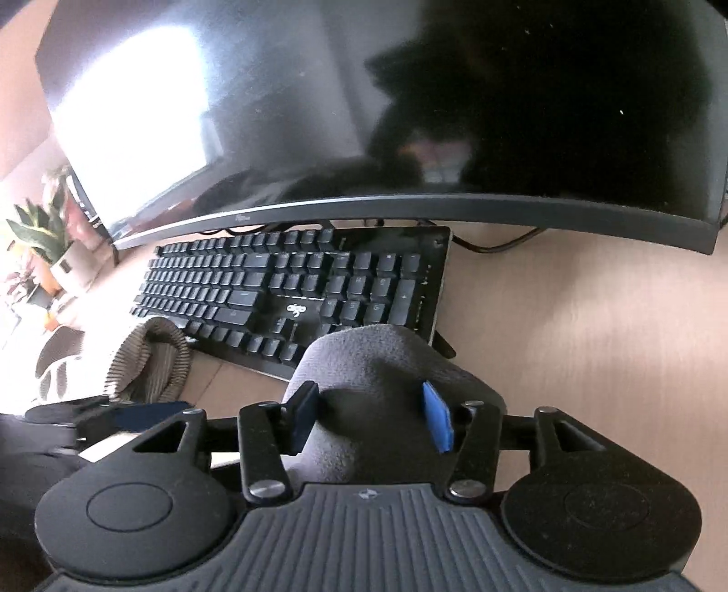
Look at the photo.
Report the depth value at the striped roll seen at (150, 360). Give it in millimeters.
281 millimeters
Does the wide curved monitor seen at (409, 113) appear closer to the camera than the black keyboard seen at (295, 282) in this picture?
yes
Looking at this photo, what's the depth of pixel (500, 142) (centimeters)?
14.2 centimeters
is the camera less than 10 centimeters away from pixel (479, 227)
no
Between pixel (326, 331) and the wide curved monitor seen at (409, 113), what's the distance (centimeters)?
15.0 centimeters
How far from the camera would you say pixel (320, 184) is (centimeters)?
21.7 centimeters
